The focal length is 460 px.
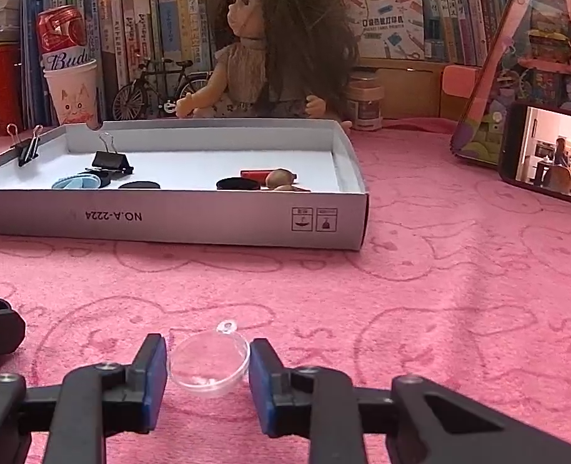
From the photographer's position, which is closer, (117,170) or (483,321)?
(483,321)

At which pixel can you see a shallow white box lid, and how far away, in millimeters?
[150, 217], 271 millimeters

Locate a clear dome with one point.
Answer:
(210, 363)

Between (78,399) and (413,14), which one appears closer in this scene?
(78,399)

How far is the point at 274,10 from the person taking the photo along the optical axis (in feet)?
1.584

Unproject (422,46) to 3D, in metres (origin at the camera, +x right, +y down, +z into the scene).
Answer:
(0.198, -0.253, 0.594)

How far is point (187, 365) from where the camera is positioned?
18.2cm

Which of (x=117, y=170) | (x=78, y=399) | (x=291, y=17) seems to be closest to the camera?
(x=78, y=399)

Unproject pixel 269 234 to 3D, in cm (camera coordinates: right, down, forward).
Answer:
(-0.9, 0.1, 27.4)

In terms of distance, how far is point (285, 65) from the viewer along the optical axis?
509 millimetres

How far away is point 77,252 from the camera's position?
264mm

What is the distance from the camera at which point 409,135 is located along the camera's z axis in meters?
0.568

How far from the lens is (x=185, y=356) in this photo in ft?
0.614

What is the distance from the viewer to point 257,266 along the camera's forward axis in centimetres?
25.9

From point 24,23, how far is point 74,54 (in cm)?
14.3

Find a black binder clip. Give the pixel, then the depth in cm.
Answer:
(112, 163), 38.5 cm

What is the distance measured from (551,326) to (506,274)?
0.176 ft

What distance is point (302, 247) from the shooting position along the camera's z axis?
0.910ft

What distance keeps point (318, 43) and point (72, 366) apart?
0.430 meters

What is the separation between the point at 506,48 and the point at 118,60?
21.01 inches
